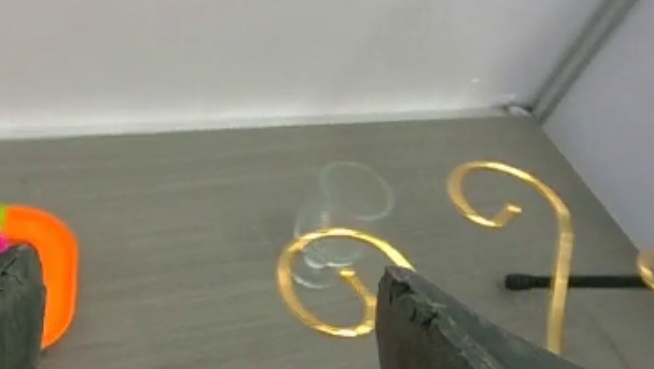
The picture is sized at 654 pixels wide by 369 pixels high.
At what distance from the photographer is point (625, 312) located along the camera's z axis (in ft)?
2.931

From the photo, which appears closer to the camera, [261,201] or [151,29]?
[151,29]

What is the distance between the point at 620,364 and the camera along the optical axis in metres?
0.835

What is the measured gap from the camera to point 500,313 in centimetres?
81.8

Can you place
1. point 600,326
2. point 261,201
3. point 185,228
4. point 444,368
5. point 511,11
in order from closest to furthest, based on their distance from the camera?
1. point 444,368
2. point 185,228
3. point 261,201
4. point 600,326
5. point 511,11

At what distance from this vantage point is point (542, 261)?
89.9cm

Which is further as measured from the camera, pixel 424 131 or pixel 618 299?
pixel 424 131

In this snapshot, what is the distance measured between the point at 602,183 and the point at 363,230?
482mm

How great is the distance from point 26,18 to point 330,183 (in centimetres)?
31.0

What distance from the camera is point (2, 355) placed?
112 mm

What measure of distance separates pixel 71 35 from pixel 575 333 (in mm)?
587

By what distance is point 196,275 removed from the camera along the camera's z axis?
0.707 meters

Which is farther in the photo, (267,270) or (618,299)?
(618,299)

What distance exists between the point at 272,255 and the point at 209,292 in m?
0.085

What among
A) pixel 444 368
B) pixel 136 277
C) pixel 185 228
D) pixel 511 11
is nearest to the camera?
pixel 444 368

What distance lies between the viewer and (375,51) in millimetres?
916

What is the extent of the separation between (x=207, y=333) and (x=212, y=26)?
30.7 cm

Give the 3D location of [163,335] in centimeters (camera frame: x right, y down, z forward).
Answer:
(-13.9, 12.8, 65.3)

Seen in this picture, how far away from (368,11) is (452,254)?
27.5cm

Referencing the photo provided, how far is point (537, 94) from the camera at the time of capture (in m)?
1.119

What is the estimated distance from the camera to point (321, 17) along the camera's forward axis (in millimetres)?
833

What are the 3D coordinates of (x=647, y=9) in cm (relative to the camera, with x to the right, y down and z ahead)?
(38.2, -21.1, 99.5)

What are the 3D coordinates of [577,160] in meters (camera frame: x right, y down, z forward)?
(0.323, -0.032, 1.073)
